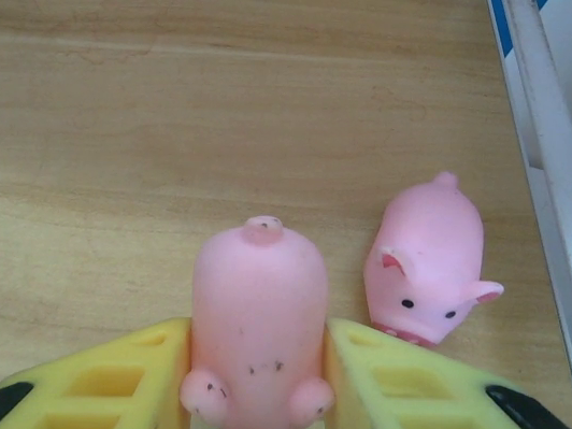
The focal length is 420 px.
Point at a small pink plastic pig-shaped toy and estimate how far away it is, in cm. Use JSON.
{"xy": [256, 385], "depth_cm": 7.8}
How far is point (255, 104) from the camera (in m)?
0.168
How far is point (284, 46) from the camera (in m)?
0.182
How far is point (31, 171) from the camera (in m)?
0.154
